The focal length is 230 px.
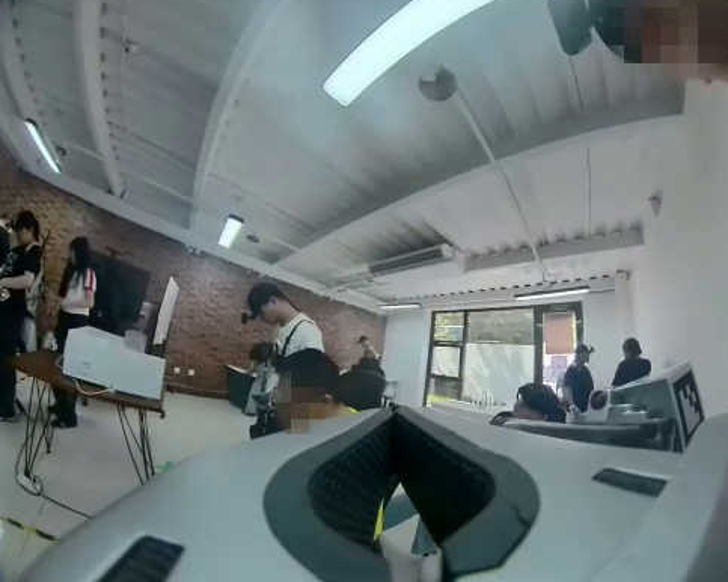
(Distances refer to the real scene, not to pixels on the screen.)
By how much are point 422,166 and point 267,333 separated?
12.935 ft

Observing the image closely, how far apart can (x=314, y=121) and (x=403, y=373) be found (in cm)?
535.8

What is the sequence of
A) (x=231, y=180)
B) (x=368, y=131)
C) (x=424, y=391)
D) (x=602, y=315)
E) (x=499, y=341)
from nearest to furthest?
1. (x=368, y=131)
2. (x=231, y=180)
3. (x=602, y=315)
4. (x=499, y=341)
5. (x=424, y=391)

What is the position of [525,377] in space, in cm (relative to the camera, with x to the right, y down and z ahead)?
(320.5, 178.7, 374.9)

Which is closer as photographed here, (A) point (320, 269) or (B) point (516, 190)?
(B) point (516, 190)

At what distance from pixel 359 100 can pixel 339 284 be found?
12.096ft

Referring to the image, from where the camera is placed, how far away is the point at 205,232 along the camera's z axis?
369.5cm

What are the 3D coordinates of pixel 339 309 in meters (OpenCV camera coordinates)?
(-0.578, 0.447, 5.444)

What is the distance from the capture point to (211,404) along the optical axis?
3.20 metres

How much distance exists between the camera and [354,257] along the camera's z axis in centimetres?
405.9

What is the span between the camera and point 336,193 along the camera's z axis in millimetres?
2473

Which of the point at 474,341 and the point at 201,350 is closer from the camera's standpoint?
the point at 201,350

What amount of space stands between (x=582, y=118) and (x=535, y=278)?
319.6cm

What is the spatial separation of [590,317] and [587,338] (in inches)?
16.01

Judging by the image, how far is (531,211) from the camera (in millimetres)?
1998

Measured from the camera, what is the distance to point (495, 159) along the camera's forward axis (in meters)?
1.37

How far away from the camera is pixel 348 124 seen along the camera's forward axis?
158.5cm

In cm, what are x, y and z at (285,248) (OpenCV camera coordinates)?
(-140.7, -76.2, 401.8)

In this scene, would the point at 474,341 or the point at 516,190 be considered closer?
the point at 516,190

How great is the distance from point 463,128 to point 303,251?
2844mm

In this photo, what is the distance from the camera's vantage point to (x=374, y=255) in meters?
3.85

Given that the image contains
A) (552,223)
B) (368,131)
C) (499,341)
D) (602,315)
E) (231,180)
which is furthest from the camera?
(499,341)

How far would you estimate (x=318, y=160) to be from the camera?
2.03 meters
